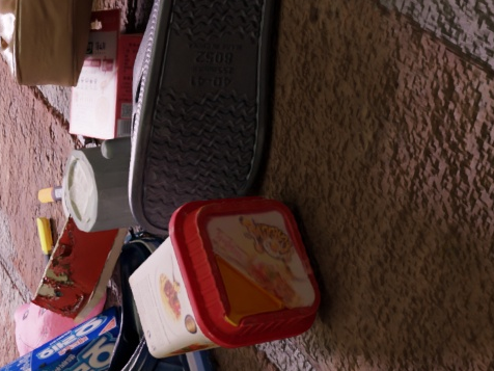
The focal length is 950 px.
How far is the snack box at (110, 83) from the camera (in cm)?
96.6
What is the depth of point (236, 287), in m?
0.703
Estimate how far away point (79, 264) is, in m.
0.989
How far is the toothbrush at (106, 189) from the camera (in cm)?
103.9
